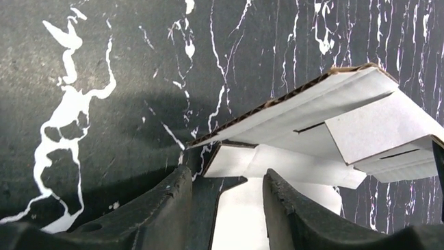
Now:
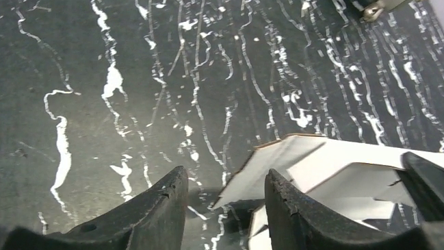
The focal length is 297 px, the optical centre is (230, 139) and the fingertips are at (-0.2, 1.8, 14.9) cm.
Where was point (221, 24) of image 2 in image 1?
out of view
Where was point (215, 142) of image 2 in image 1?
[222, 38]
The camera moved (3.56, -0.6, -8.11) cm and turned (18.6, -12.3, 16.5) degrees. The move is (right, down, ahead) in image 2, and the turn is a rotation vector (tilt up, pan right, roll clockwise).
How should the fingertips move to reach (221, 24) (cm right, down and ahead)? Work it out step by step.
Same point in image 1: out of view, so can't triangulate
Depth ≈ 30.7 cm
Right of the camera = (x − centre x) × depth ÷ focal length = (221 − 230) × 30.7 ÷ 297 = -0.9 cm
Down from the camera = (y − centre y) × depth ÷ focal length = (24 − 139) × 30.7 ÷ 297 = -11.9 cm
From the fingertips = (right, down, depth) − fingertips = (-0.9, -11.9, 30.7) − (-0.2, 1.8, 14.9) = (-0.7, -13.7, 15.8) cm
Would closing now pinch that exact spot? no
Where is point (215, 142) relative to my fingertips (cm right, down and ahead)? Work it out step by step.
Same point in image 1: (222, 38)
Lens distortion: small
With the camera's turn undone = (222, 38) rotated by (-18.6, 12.3, -16.5) degrees = (271, 134)
Parallax in x = 271 − 215 = 56 px
Pixels from centre = 271 − 230 = 41 px
Depth = (focal length × move right − pixels from centre × move ahead) ÷ parallax = (297 × 3.56 − 41 × (-8.11)) ÷ 56 = (1057.32 − (-332.51)) ÷ 56 = 1389.83 ÷ 56 = 24.8 cm
Right of the camera = (x − centre x) × depth ÷ focal length = (215 − 230) × 24.8 ÷ 297 = -1.3 cm
Down from the camera = (y − centre y) × depth ÷ focal length = (142 − 139) × 24.8 ÷ 297 = 0.3 cm
From the fingertips = (right, down, depth) − fingertips = (-1.3, 0.3, 24.8) − (-0.2, 1.8, 14.9) = (-1.1, -1.5, 9.9) cm
Would closing now pinch that exact spot? no
